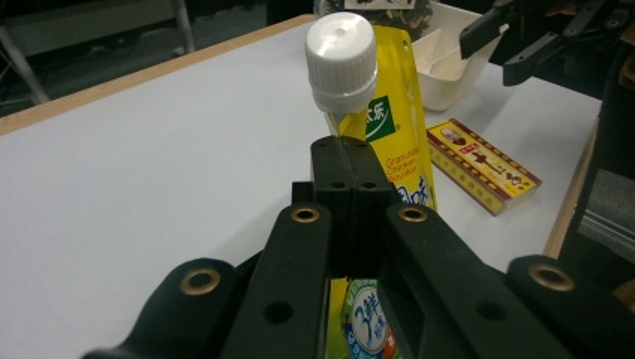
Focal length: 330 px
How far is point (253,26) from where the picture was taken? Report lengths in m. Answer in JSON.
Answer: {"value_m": 2.325}
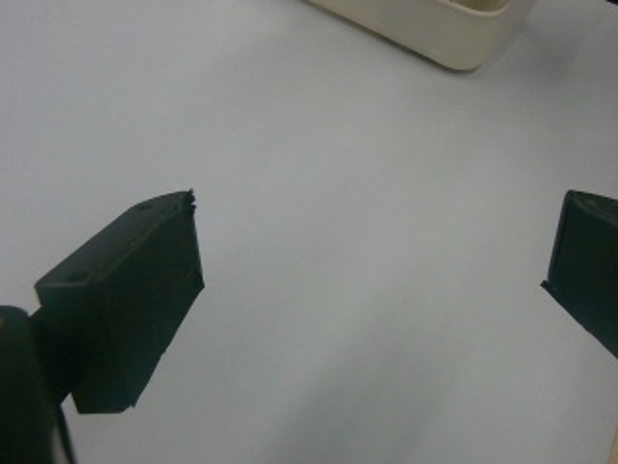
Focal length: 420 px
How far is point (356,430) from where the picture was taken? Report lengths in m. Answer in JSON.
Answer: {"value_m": 0.167}
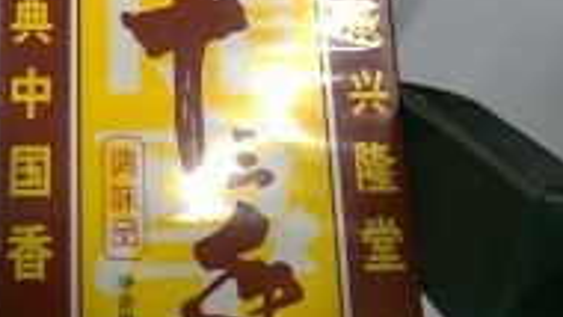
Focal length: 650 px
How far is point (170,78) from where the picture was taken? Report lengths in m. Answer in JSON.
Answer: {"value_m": 0.079}
